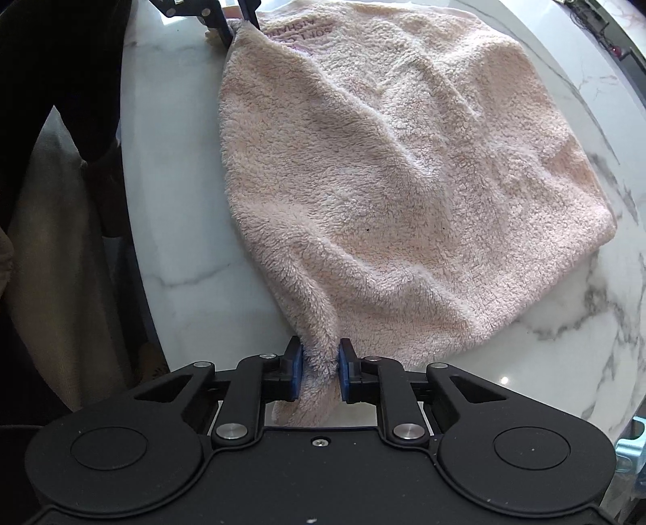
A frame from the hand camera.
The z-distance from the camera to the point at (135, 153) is 0.154 metres.
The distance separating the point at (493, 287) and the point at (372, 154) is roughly 0.095 metres.
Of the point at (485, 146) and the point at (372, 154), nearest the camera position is the point at (372, 154).
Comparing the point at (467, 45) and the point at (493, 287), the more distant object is the point at (467, 45).
